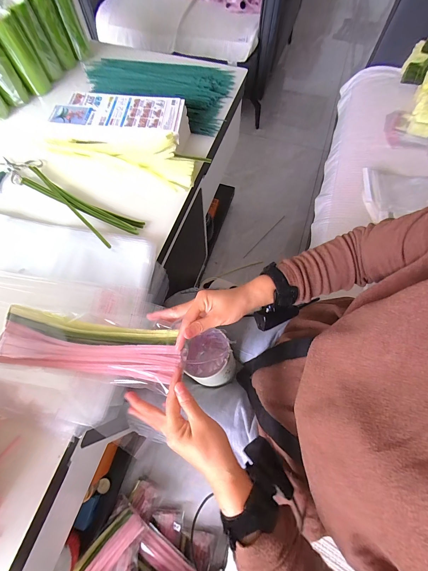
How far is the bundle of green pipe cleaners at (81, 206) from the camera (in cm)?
51.3
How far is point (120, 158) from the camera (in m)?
0.522
